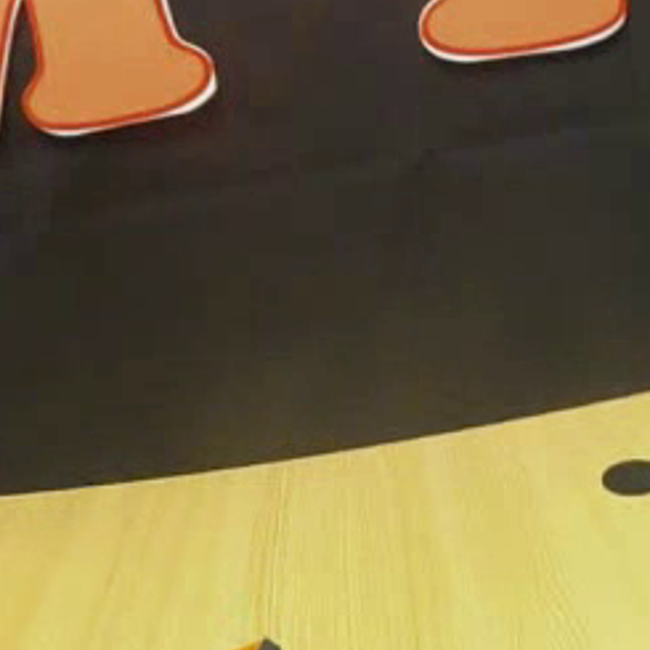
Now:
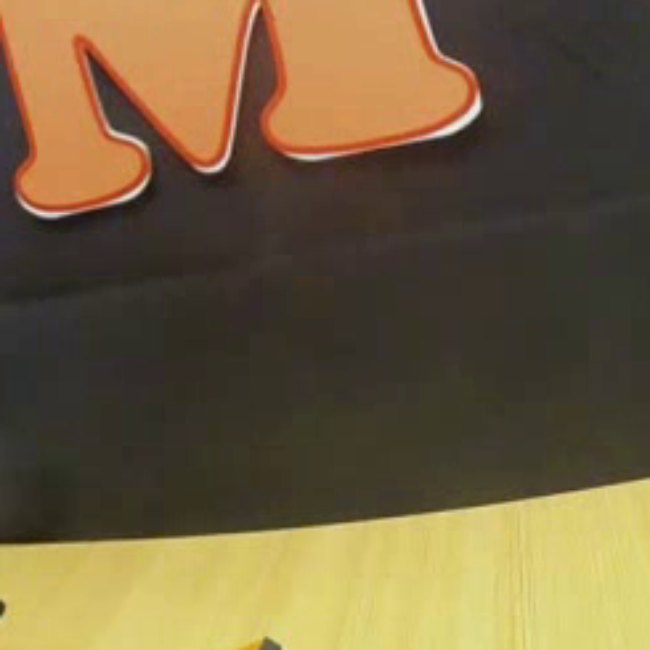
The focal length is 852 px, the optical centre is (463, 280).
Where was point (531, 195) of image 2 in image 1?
[271, 168]
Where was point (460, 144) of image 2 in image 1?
[201, 121]
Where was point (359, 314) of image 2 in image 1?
[116, 282]
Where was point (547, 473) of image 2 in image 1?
[301, 434]
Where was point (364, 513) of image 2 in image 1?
[136, 473]
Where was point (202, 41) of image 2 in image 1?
out of view
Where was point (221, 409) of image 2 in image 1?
out of view
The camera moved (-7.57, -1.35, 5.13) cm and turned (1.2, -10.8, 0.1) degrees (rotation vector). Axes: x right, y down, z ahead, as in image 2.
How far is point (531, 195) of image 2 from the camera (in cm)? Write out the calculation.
In image 1: (271, 168)
Lens distortion: too large to triangulate
Estimated depth ≈ 59.1 cm
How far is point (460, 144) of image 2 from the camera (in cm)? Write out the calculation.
In image 1: (201, 121)
Lens distortion: too large to triangulate
Estimated depth ≈ 57.4 cm
